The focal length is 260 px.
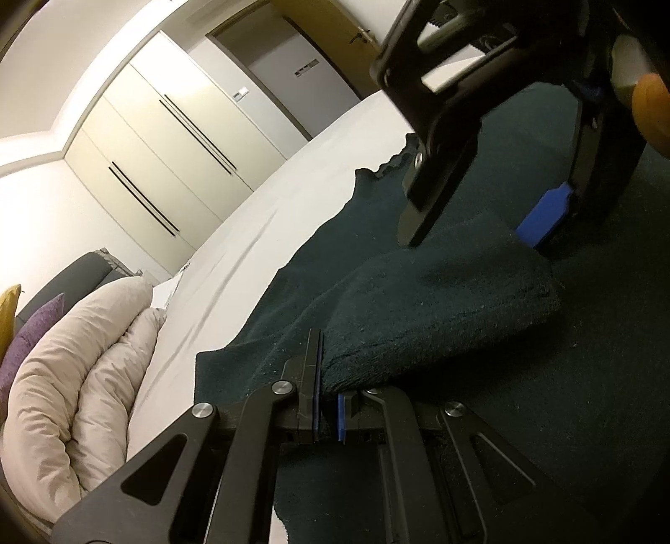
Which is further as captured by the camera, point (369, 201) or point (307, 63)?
point (307, 63)

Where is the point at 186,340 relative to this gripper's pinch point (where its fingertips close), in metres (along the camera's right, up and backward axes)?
(-0.248, -0.090, -0.267)

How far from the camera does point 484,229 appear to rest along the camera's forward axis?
12.7 cm

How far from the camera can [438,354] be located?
0.10 m

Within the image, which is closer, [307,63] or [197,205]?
[197,205]

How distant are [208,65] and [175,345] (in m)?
3.00

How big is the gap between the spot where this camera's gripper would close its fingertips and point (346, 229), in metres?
0.16

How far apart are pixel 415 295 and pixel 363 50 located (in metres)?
2.73

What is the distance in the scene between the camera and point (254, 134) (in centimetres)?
196.3

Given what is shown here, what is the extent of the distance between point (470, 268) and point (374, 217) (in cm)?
14.8

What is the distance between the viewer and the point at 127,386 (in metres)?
0.37

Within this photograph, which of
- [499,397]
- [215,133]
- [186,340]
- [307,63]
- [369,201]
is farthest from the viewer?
[307,63]

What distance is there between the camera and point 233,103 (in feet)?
5.89

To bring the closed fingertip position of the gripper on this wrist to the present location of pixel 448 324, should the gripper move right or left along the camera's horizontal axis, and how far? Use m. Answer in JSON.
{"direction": "right", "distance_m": 0.051}

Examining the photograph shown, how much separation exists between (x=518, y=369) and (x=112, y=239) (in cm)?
259.0

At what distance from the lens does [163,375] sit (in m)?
0.38

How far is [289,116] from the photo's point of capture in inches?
101.84

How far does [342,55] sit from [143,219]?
8.756ft

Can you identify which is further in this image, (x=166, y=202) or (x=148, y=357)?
(x=166, y=202)

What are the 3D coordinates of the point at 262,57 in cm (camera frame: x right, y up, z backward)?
(-91.1, 295.6, -261.6)

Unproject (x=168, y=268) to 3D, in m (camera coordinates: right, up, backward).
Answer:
(-1.573, 0.018, -2.228)

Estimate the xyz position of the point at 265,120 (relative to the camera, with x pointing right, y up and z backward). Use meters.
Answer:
(-0.675, 1.611, -2.409)

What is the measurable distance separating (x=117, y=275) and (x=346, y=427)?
1902mm

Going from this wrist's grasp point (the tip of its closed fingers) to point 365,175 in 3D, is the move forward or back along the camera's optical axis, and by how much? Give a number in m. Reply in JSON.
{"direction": "forward", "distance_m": 0.181}

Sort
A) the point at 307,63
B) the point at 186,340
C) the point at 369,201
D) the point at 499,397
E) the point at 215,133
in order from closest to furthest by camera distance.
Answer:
1. the point at 499,397
2. the point at 369,201
3. the point at 186,340
4. the point at 215,133
5. the point at 307,63

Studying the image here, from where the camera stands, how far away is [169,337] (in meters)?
0.51

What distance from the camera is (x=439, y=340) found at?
3.81 inches
